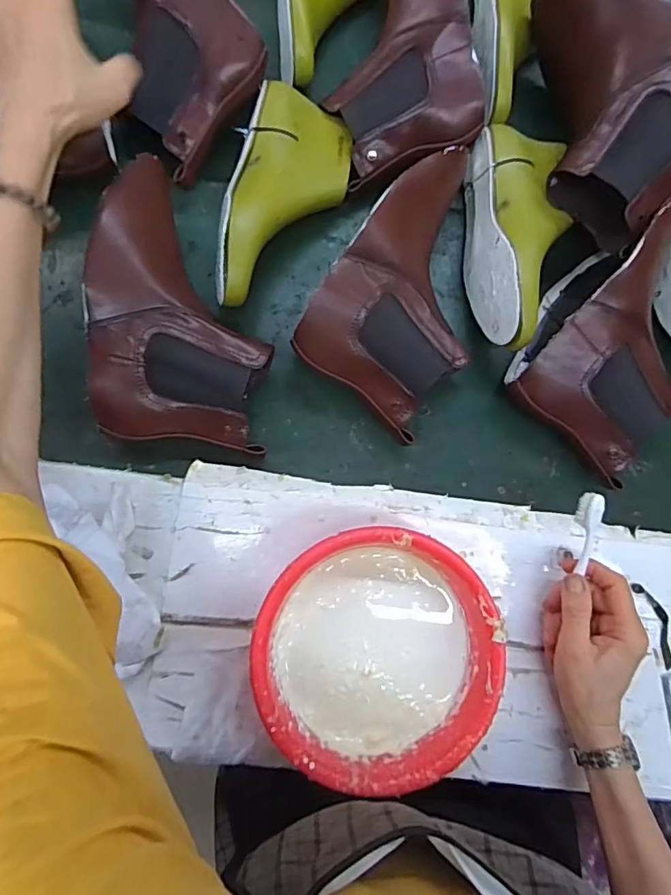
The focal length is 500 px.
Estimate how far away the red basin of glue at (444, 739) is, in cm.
41.6
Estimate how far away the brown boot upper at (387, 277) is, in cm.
47.7
